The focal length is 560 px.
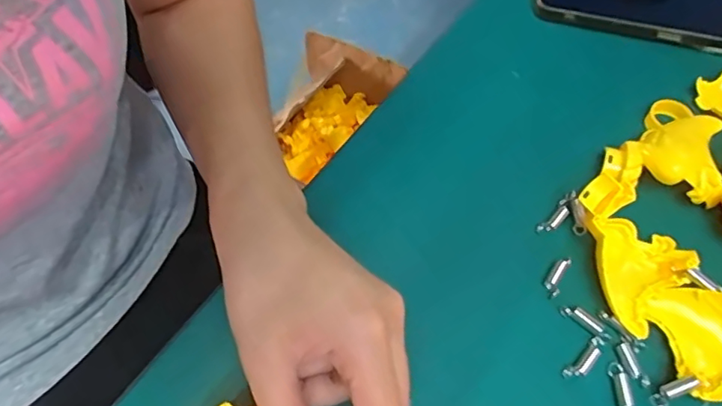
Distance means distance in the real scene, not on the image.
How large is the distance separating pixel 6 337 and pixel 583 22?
0.411 metres

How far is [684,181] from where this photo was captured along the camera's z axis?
307 mm

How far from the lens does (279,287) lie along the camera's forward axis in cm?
22.3

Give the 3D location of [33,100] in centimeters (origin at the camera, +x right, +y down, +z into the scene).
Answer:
(-11.4, -3.6, 19.5)

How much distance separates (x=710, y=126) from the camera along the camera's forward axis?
0.331m

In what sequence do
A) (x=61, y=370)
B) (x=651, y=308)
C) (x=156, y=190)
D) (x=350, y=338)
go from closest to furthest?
(x=350, y=338) < (x=651, y=308) < (x=61, y=370) < (x=156, y=190)

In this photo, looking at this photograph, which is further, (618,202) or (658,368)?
(618,202)

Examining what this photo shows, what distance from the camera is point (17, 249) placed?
0.257 meters

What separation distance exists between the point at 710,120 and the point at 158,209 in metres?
0.345

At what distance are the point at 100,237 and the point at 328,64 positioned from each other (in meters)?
0.690

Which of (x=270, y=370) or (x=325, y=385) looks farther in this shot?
(x=325, y=385)

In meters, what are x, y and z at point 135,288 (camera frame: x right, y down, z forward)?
(-0.135, 0.051, 0.334)

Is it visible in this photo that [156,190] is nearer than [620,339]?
No

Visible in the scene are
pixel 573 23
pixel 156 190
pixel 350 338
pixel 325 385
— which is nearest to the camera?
pixel 350 338

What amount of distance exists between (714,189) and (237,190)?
256mm

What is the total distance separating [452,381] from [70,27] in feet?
0.745

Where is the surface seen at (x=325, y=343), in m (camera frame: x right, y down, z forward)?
(-0.014, 0.055, 0.218)

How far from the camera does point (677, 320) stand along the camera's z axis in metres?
0.274

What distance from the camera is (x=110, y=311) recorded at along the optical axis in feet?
1.060

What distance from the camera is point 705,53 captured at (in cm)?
38.4

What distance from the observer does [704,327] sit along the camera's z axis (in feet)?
0.888

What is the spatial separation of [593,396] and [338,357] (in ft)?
0.432

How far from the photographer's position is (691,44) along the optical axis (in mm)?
388
